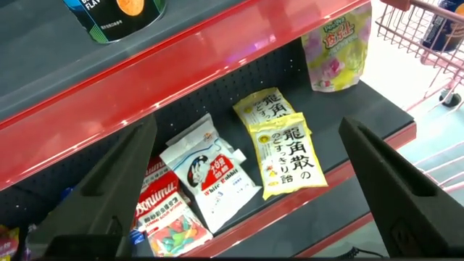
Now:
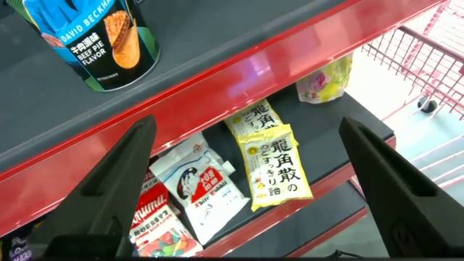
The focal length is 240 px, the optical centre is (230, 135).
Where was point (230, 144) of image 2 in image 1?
[241, 133]
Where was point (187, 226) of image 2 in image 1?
[197, 214]
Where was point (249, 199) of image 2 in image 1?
[261, 187]
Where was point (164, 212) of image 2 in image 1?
[174, 199]
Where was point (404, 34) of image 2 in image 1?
[423, 12]
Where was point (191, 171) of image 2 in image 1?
[201, 159]
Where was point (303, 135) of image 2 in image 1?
[316, 124]
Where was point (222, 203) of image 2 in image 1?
[232, 191]
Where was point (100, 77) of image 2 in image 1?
[104, 24]
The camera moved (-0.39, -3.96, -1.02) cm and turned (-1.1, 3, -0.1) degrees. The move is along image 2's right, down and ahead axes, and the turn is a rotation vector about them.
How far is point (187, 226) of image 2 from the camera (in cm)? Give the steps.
Match in image 1: (197, 214)
Lens distortion: small
With the camera's turn undone = (197, 214) rotated by (1.1, -3, 0.1) degrees = (184, 210)
Disparity in y = 210 − 226 = -16 px
Pixels from centre = 210 − 135 = 75 px
Depth = (focal length × move down − pixels from centre × move ahead) ÷ disparity = (240 × (-3.96) − 75 × (-1.02)) ÷ (-16) = (-950.4 − (-76.5)) ÷ (-16) = -873.9 ÷ (-16) = 54.6 cm
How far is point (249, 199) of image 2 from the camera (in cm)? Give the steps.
Match in image 1: (261, 187)
Lens distortion: small
With the camera's turn undone = (261, 187) rotated by (1.1, -3, 0.1) degrees = (248, 182)
Disparity in y = 182 − 199 = -17 px
Pixels from centre = 182 − 135 = 47 px
Depth = (focal length × move down − pixels from centre × move ahead) ÷ disparity = (240 × (-3.96) − 47 × (-1.02)) ÷ (-17) = (-950.4 − (-47.94)) ÷ (-17) = -902.46 ÷ (-17) = 53.1 cm
